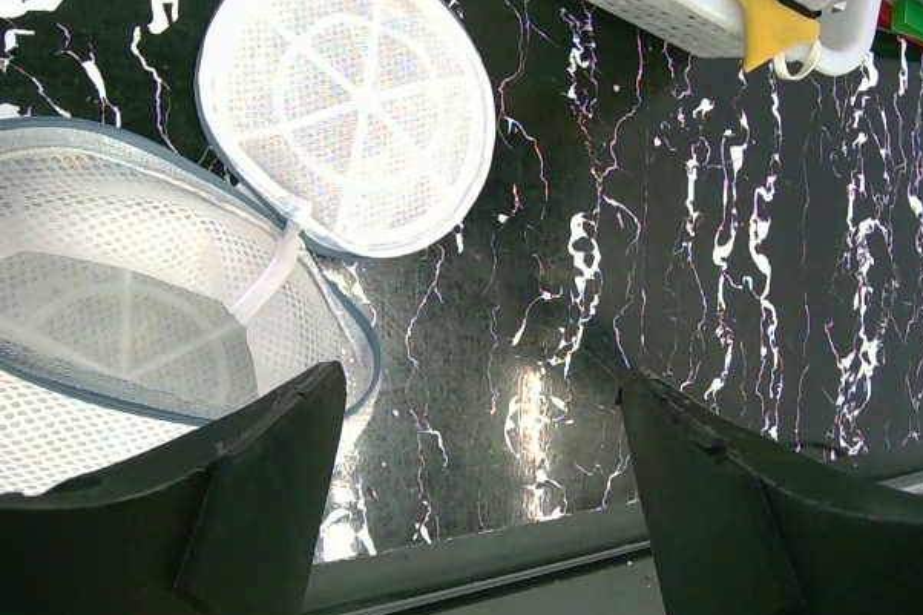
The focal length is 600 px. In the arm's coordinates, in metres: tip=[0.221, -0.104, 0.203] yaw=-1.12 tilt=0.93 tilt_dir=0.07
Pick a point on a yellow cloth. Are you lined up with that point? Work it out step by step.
Yellow cloth: at (775, 28)
Going straight down, the gripper lands at: (337, 328)
Error right in the image ≈ 0.197 m
Error up in the image ≈ 0.155 m
Image right, in the arm's axes = (cos(yaw), sin(yaw)) = (cos(-1.12), sin(-1.12)) = (0.436, -0.900)
Image up, in the arm's axes = (-sin(yaw), cos(yaw)) = (0.900, 0.436)
Move = error right × image right + error up × image up = 0.197 × (0.436, -0.900) + 0.155 × (0.900, 0.436) = (0.225, -0.110) m
Goal = tip + move = (0.221, -0.104) + (0.225, -0.110) = (0.446, -0.214) m
Distance to move = √(0.225² + (-0.110)²) = 0.250 m
Lined up (within 0.02 m)? 0.250 ≥ 0.02, so no
